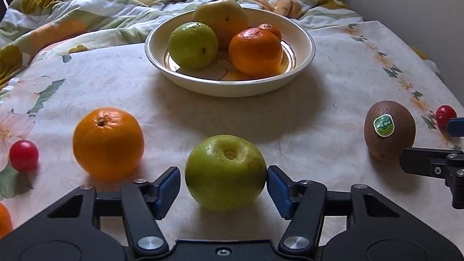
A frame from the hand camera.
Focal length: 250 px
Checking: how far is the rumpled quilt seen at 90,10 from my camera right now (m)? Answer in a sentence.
Looking through the camera, the rumpled quilt seen at 90,10 is about 0.717 m away.
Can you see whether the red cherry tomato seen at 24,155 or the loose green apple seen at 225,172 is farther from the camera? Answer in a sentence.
Between the red cherry tomato seen at 24,155 and the loose green apple seen at 225,172, the object deeper in the scene is the red cherry tomato.
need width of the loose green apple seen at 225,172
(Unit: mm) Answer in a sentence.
The true width of the loose green apple seen at 225,172 is 46 mm.
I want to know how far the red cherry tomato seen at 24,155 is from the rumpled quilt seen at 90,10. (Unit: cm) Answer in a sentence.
Measured point to point, the red cherry tomato seen at 24,155 and the rumpled quilt seen at 90,10 are 74.6 cm apart.
